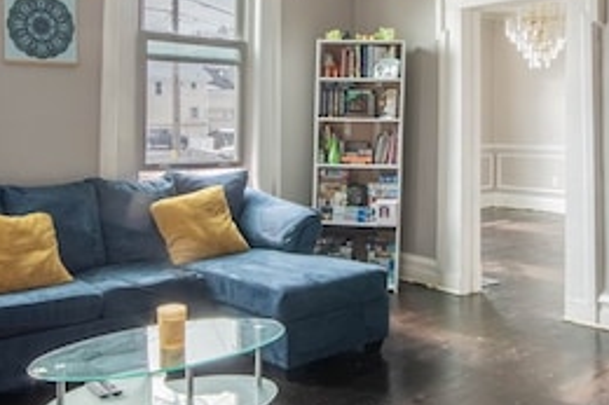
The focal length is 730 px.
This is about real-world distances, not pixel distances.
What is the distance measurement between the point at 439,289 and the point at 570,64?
5.99ft

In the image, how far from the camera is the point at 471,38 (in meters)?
4.94

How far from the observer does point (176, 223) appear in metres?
4.13

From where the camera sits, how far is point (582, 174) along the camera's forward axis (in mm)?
4219

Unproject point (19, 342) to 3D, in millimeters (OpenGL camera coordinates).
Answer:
(-1214, -586, -3237)

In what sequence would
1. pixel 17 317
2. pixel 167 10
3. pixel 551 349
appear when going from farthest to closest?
1. pixel 167 10
2. pixel 551 349
3. pixel 17 317

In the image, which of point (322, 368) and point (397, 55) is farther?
point (397, 55)

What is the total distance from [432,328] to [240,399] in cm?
172

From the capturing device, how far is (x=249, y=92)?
16.7 feet

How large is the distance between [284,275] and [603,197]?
192cm

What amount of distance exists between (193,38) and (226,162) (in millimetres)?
884

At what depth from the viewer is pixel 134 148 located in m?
4.53

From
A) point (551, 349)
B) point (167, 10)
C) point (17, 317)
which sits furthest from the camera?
point (167, 10)

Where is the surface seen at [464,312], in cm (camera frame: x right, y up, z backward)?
(101, -67, -462)

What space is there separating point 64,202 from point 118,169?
54 cm

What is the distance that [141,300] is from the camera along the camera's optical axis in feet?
11.9

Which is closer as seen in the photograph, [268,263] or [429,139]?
[268,263]

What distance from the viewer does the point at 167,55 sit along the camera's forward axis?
467cm

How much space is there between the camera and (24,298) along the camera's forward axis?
331 centimetres

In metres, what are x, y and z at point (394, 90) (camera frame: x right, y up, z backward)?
(0.64, 0.80, -5.06)

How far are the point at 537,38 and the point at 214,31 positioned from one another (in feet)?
14.0

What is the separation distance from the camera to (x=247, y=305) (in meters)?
3.64
